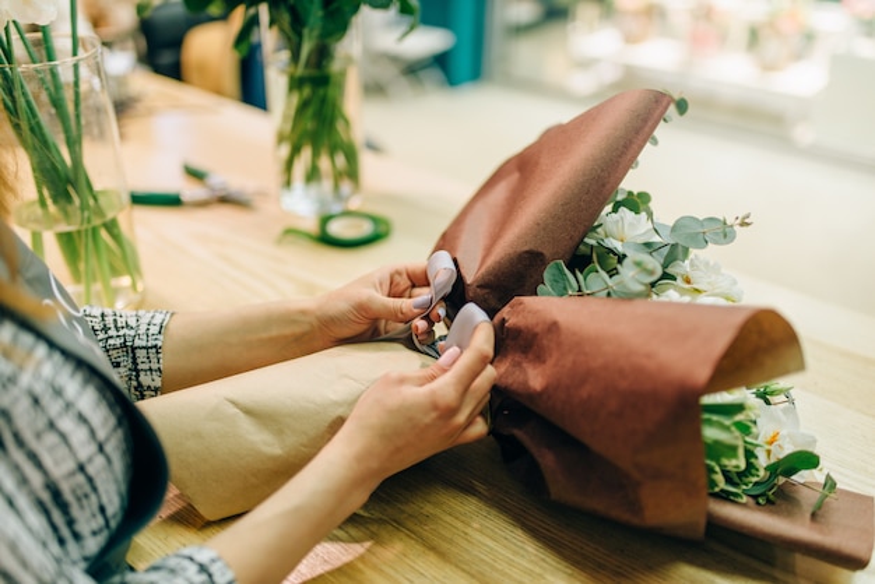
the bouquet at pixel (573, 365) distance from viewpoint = 82.7 cm
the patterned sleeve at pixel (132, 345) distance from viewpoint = 99.7 cm
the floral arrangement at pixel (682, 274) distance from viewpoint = 91.3 cm
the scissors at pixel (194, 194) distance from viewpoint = 147.1 cm
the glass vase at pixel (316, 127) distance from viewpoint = 136.2 cm
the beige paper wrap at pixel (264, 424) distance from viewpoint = 89.6 cm
